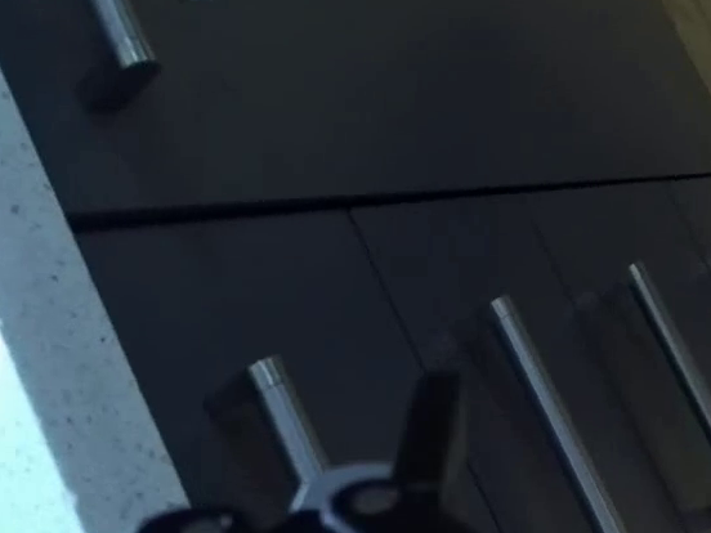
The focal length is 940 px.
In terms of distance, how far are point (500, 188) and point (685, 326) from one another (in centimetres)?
20.0

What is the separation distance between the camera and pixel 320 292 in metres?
0.432

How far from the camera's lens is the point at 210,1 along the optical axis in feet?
1.542

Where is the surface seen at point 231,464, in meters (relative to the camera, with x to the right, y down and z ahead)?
(-0.044, 0.073, 0.357)

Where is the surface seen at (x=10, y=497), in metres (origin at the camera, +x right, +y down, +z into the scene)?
(-0.103, 0.071, 0.311)

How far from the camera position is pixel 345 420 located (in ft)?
1.324

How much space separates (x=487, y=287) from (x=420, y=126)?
0.336 ft

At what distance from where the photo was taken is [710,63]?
42.31 inches

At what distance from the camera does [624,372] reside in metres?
0.579

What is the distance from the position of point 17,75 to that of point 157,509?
0.167m

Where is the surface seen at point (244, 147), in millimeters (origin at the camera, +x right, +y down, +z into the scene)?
(-47, -53, 440)

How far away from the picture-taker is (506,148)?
608 millimetres

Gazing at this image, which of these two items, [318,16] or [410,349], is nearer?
[410,349]

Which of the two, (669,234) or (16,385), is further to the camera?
(669,234)

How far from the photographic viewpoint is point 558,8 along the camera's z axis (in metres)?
0.778

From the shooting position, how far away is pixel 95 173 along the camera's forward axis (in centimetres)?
37.8

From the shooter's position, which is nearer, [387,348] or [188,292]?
[188,292]

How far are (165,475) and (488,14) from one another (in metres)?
0.467

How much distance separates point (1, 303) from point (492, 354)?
256 mm

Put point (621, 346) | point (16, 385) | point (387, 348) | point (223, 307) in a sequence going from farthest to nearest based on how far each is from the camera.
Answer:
point (621, 346) > point (387, 348) > point (223, 307) > point (16, 385)

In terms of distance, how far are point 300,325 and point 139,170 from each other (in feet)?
0.290

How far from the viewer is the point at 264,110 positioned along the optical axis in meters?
0.461

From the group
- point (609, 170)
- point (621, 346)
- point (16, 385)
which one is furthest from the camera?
point (609, 170)
